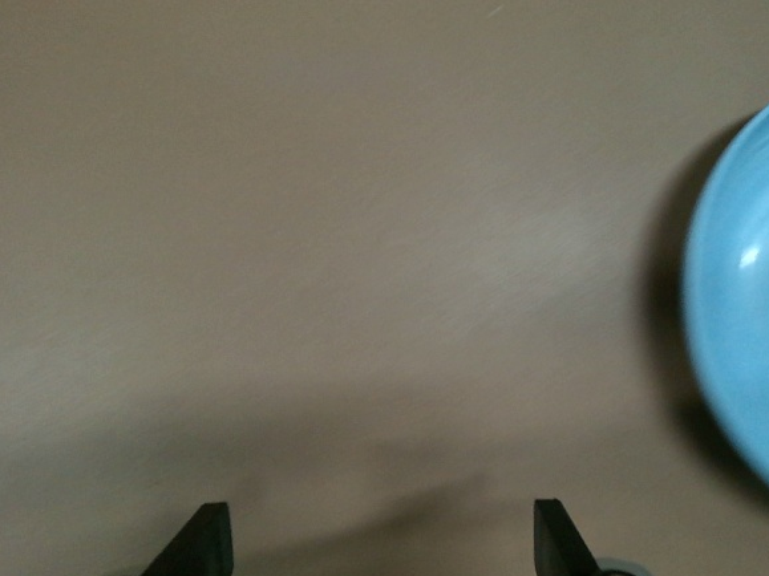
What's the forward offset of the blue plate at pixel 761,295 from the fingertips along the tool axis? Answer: 2.5 in
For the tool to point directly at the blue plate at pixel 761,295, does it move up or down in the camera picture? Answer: up
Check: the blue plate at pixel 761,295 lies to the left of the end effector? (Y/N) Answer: N
